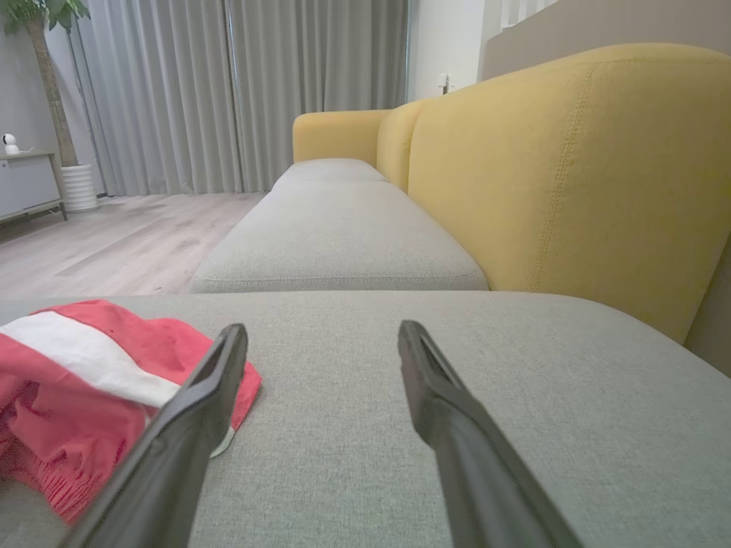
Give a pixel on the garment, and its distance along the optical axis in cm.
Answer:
[57, 364], 18.3 cm

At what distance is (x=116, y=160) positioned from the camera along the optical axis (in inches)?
140.38

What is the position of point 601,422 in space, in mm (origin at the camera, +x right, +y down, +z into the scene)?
(168, 106, 277)

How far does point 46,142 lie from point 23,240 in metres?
1.220

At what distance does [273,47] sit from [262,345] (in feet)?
12.370

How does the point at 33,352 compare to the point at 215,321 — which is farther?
the point at 215,321

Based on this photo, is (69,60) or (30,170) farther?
(69,60)

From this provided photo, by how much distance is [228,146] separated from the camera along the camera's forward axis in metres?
3.631

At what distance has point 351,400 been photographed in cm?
27.7

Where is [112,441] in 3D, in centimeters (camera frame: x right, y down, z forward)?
(-14.3, 9.5, 18.8)

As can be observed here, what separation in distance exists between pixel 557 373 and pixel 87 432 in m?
0.351

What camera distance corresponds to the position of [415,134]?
1.561 m

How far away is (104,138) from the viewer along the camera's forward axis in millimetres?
3485

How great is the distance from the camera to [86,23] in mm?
3140

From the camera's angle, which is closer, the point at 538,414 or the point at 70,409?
the point at 70,409

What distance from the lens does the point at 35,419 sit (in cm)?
18.5

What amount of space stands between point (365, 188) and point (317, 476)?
4.007 feet

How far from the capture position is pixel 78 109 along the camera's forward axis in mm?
3211
